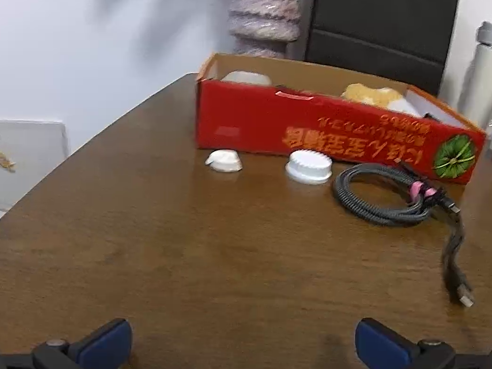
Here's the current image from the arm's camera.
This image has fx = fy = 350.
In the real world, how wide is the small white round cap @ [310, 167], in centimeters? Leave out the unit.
4.0

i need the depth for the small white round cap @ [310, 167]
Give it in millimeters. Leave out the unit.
302

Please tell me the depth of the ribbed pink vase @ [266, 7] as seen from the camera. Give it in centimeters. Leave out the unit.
49.4

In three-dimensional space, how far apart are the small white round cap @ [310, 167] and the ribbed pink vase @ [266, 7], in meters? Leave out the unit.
0.369

